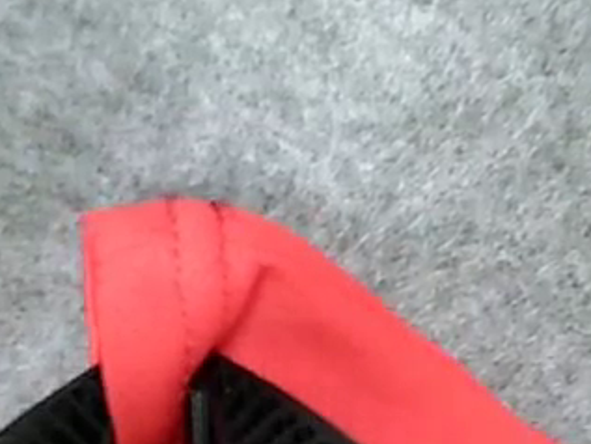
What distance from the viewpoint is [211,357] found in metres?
0.121

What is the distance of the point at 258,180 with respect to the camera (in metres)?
0.119

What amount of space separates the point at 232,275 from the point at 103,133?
0.027m

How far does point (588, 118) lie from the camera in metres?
0.129

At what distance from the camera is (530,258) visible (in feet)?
0.433

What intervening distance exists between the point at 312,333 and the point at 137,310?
0.087ft

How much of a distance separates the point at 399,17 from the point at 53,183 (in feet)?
0.173

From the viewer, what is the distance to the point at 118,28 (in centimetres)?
11.1

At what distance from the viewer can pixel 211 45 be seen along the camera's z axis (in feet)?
0.374

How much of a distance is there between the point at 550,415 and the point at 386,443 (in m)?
0.028

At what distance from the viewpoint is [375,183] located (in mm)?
124

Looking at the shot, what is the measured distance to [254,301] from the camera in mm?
122

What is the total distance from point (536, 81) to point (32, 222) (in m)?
0.074

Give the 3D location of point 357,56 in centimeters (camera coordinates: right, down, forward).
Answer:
(0.8, -2.3, 11.9)

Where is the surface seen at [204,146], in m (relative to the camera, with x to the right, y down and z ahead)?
(-0.013, -0.010, 0.117)

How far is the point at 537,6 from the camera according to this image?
0.124 m

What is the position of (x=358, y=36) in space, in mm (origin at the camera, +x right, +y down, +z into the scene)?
(9, -26, 119)
